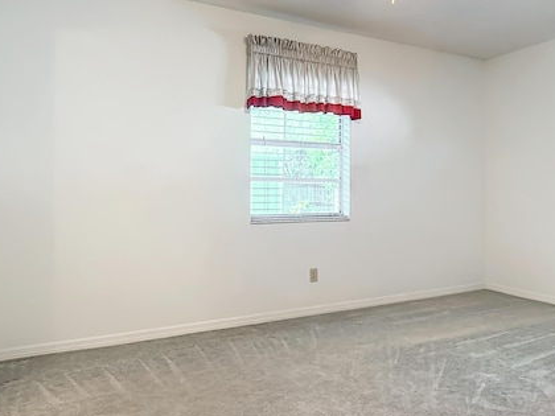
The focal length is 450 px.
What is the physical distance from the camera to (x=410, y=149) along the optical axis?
4.30 meters

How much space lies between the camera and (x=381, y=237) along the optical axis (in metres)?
4.17

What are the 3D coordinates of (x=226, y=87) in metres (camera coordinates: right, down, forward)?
(-0.39, -0.94, 3.53)

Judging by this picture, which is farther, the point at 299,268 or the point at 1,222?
the point at 299,268

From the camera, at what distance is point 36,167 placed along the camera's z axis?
304 centimetres

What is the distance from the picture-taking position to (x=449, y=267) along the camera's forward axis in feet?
14.9

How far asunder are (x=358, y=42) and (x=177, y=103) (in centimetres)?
177

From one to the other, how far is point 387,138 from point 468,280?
5.94ft

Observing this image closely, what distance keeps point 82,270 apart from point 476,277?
3791 mm

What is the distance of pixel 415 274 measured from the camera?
4359 mm

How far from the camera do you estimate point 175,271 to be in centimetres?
340

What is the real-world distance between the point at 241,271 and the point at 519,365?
6.76 ft

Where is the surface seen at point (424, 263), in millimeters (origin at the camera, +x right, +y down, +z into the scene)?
(1487, 556, 4407)

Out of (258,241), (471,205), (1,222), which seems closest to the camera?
(1,222)

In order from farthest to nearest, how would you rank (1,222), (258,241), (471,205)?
(471,205)
(258,241)
(1,222)

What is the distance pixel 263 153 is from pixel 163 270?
3.96ft

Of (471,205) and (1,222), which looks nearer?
(1,222)

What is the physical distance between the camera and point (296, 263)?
12.5ft

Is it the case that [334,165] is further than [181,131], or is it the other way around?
[334,165]

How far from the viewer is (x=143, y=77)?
129 inches

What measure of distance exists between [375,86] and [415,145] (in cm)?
72

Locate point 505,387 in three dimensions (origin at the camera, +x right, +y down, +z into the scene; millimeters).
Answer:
(1225, 963, 2338)

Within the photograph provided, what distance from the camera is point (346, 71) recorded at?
12.5ft
